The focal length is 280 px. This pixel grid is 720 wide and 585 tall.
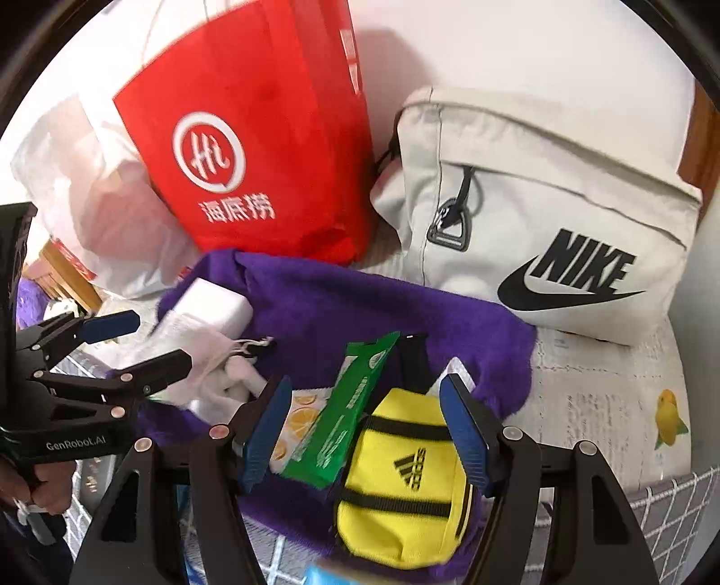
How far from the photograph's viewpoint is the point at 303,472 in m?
0.142

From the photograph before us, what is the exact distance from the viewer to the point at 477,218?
0.597 ft

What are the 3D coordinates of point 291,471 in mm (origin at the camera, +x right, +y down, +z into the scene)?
(-47, 105, 149)

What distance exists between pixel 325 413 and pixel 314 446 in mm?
27

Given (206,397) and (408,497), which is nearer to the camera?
(408,497)

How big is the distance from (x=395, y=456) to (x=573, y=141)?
240 mm

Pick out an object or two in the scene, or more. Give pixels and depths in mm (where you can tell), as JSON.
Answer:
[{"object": "lemon-print mat", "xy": [608, 405]}, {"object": "green packet", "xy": [356, 419], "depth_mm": 160}, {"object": "pale Nike backpack", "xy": [540, 216], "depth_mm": 158}, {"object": "orange-slice sachet", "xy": [302, 419], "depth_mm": 185}]

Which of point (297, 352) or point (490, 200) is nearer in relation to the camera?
point (490, 200)

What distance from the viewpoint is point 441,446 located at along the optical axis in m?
0.139

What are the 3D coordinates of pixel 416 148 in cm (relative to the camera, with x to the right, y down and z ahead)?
(4.0, -12.3, 18.9)

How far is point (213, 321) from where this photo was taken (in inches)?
9.10

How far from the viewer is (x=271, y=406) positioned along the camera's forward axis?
0.089m

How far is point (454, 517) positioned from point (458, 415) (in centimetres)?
6.9

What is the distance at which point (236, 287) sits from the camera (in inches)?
11.30

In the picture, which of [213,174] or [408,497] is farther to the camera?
[213,174]

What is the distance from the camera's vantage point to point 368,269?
29.4 cm

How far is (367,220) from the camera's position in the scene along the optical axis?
0.908ft

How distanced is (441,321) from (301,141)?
17.7 cm
